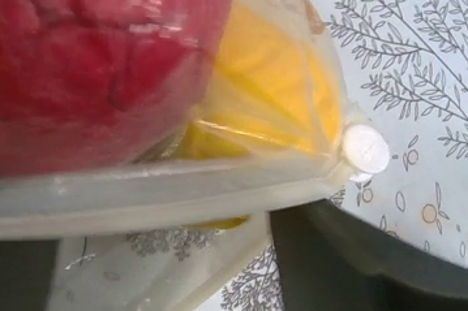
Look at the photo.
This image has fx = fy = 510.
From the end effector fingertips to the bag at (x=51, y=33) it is 8 centimetres.
